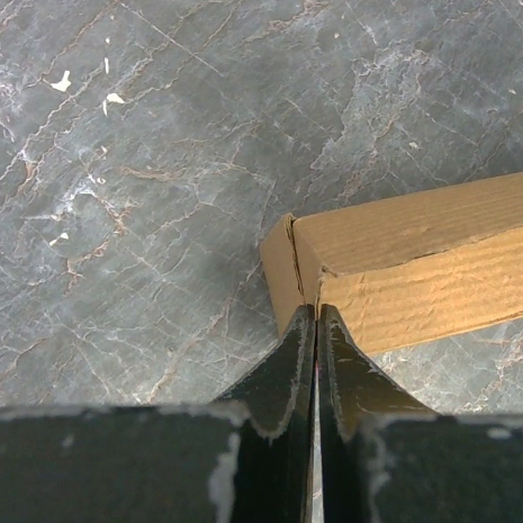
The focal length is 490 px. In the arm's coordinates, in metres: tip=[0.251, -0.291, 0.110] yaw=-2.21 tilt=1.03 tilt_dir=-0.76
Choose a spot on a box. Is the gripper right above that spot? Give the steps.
Box: pixel (479, 230)
Spot straight below the gripper: (282, 320)
Error right in the image: about 0.043 m
Error up in the image: about 0.024 m
Image right, in the arm's axes = (cos(yaw), sin(yaw)) = (cos(-2.21), sin(-2.21)) = (-0.597, -0.803)
Image up, in the arm's axes = (-sin(yaw), cos(yaw)) = (0.803, -0.597)
Move = error right * image right + error up * image up = 0.043 * (-0.597, -0.803) + 0.024 * (0.803, -0.597) = (-0.006, -0.049) m
New position = tip + move = (0.251, -0.291) + (-0.006, -0.049) = (0.245, -0.340) m
Distance to move = sqrt((-0.006)^2 + (-0.049)^2) = 0.049 m
Lined up (within 0.02 m)? 0.049 >= 0.02, so no
